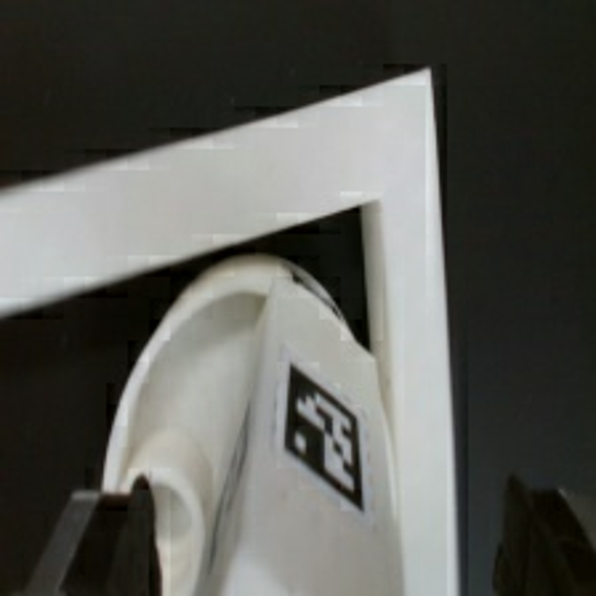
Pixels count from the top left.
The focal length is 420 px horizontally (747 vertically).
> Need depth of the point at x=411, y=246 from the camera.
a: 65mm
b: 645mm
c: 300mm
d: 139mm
d
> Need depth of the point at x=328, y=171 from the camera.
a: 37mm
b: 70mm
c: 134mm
c
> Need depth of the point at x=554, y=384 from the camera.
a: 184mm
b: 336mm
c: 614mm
a
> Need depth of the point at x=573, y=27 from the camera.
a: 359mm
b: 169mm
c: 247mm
b
